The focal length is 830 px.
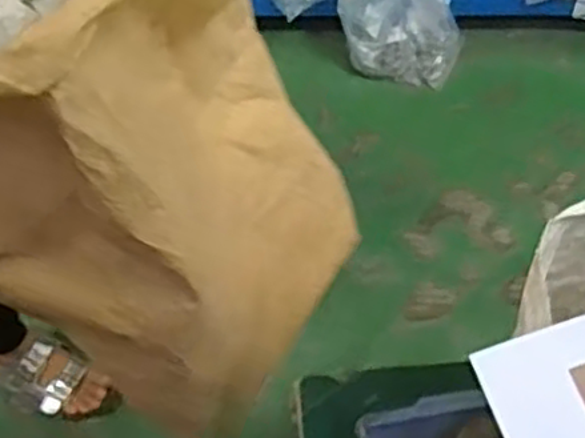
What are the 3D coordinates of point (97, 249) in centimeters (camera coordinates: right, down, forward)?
(-14.4, 2.2, 64.4)

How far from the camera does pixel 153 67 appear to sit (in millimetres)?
645

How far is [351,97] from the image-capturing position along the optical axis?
1.706 metres

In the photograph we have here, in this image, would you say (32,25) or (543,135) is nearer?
(32,25)

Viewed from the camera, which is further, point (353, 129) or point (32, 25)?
point (353, 129)

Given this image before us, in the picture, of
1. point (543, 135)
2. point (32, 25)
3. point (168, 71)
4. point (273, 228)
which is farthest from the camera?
point (543, 135)

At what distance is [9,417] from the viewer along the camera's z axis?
125.3 cm

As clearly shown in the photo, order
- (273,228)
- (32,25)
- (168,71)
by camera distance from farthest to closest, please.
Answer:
(273,228)
(168,71)
(32,25)

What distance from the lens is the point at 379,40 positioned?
5.638 feet

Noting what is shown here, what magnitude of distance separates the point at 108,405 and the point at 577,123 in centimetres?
104.8

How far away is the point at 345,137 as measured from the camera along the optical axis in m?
1.642

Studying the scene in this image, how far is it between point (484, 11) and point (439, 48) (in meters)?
0.141

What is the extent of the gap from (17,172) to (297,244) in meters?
0.340

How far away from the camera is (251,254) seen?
0.813m

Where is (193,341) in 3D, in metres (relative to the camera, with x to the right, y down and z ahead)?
(-0.077, 0.096, 0.678)

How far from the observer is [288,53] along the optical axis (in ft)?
5.792

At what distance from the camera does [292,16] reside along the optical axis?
1734mm

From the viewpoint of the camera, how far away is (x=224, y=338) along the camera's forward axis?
28.80 inches

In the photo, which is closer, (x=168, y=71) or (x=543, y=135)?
(x=168, y=71)

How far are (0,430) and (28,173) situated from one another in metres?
0.744

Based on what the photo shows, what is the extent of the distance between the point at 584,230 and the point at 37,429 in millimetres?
865

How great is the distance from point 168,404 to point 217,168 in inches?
9.19

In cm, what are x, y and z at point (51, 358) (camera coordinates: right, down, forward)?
(-34.7, 20.1, 126.6)
